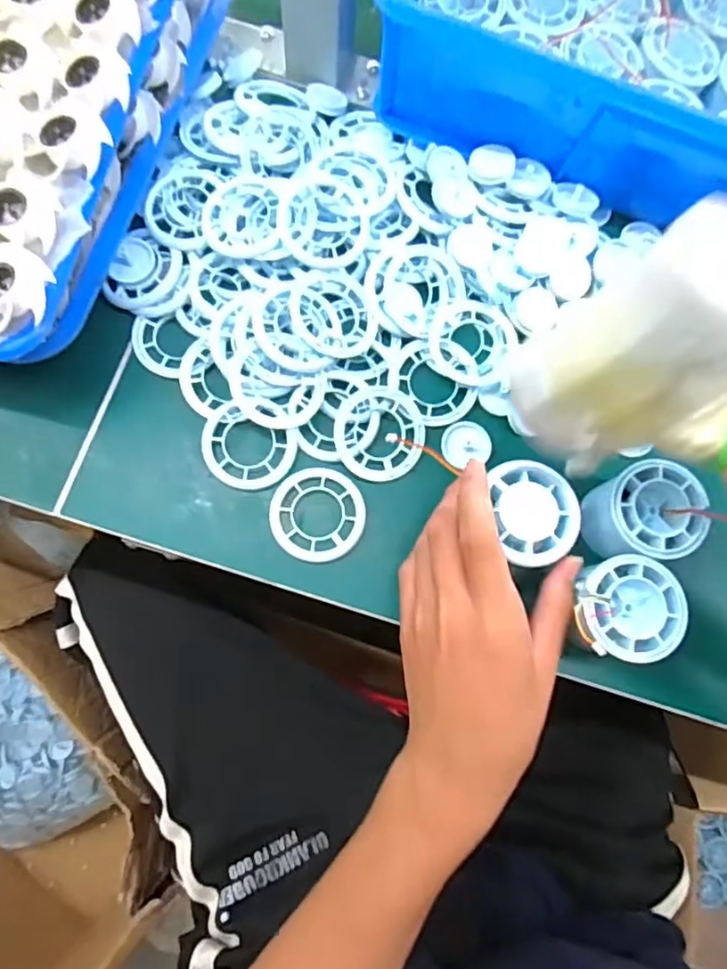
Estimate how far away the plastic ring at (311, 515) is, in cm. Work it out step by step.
Opposite edges: (268, 515), (366, 515)
Physical size ~ 6.0 cm
Size in the image = 366 - 268 = 98 px
Focal length ~ 590 px
Depth = focal length * physical size / size in the image = 590 * 6.0 / 98 = 36.1 cm
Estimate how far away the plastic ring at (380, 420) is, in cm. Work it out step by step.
Opposite edges: (378, 386), (378, 483)
Physical size ~ 6.1 cm
Size in the image = 483 - 386 = 97 px
Depth = focal length * physical size / size in the image = 590 * 6.1 / 97 = 37.1 cm
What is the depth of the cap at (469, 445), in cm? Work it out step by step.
Opposite edges: (440, 445), (492, 445)
Physical size ~ 3.3 cm
Size in the image = 492 - 440 = 52 px
Depth = focal length * physical size / size in the image = 590 * 3.3 / 52 = 37.4 cm
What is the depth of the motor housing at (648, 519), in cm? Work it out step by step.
Opposite edges: (581, 504), (709, 504)
Physical size ~ 7.6 cm
Size in the image = 709 - 581 = 128 px
Depth = focal length * physical size / size in the image = 590 * 7.6 / 128 = 35.0 cm
